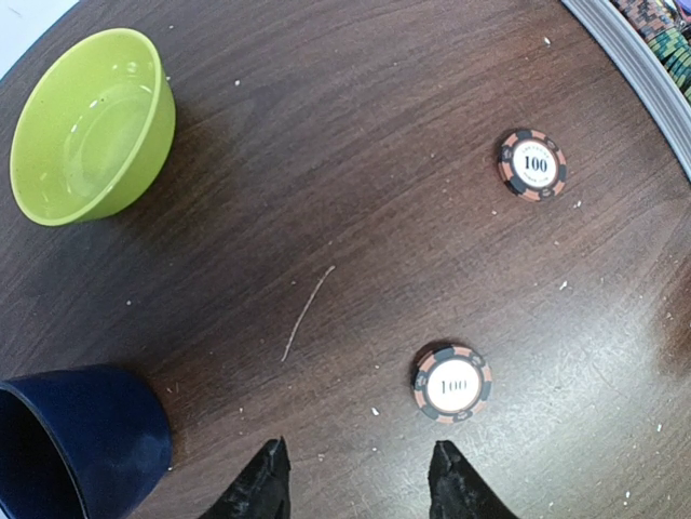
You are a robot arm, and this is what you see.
Find the distance between the dark blue mug seen at [81, 443] and the camera. In inches, please.
approx. 4.2 inches
Find the distance between the surface at [655, 304] and the camera. In inches, please.
approx. 6.8 inches
Find the distance between the lime-green bowl seen at [92, 130] and the camera. In inches, please.
approx. 7.0 inches
Find the distance between the surface at [356, 183] and the camera. In inches, please.
approx. 7.2 inches
